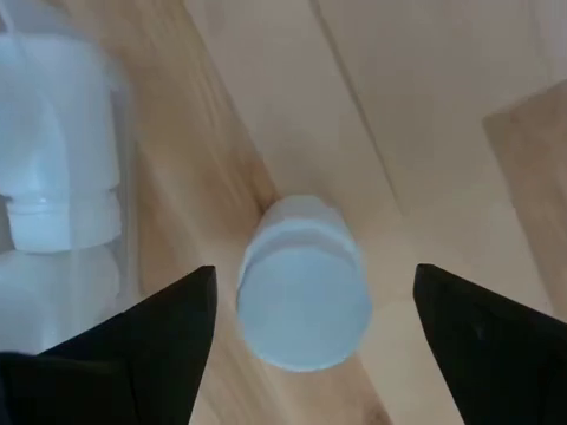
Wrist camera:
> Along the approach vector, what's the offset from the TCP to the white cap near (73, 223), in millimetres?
It's 22 millimetres.
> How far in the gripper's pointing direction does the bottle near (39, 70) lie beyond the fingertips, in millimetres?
30 millimetres.
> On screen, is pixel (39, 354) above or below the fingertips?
Pixel (39, 354) appears below the fingertips in the image.
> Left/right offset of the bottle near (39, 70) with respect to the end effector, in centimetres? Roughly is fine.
It's 9 centimetres to the left.
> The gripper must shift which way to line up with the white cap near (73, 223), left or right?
Left, I think.
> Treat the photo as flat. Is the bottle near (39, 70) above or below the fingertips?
The bottle near (39, 70) appears above the fingertips in the photo.
